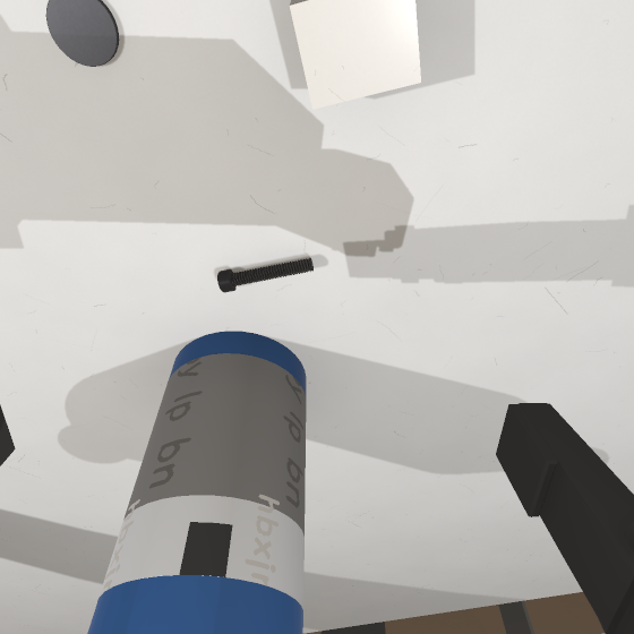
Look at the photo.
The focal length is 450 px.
Less than 0.45 m between the lens and the bolt at 260,273?
Yes

Less than 0.06 m between the lens and the block at 356,46?
No

Less than 0.5 m between the lens and pixel 568,314?
Yes

